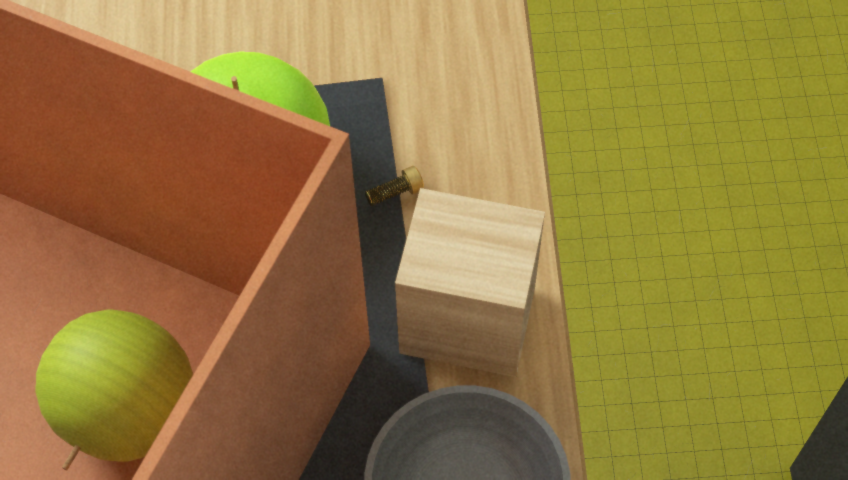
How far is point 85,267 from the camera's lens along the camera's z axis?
64.5 centimetres

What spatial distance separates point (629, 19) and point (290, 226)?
139.9 cm

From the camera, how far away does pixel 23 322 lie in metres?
0.632

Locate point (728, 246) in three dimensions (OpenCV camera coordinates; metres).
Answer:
(0.349, 0.007, 1.646)

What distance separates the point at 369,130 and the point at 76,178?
14.5 centimetres

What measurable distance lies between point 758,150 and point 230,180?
126.1 cm

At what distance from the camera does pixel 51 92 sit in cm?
54.6

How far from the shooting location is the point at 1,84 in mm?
560

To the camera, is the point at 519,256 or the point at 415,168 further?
the point at 415,168

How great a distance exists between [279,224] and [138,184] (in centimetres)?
6.9

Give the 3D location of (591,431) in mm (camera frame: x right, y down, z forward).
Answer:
(180, 206, 1540)

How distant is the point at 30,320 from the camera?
0.632 meters

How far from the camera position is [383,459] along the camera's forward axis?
58.2cm

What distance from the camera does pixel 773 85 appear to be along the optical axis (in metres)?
1.752

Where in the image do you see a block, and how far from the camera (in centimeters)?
[468, 281], 56.7 centimeters

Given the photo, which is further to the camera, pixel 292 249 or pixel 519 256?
pixel 519 256

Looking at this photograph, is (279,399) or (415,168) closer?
(279,399)

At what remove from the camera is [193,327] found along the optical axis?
0.630 metres
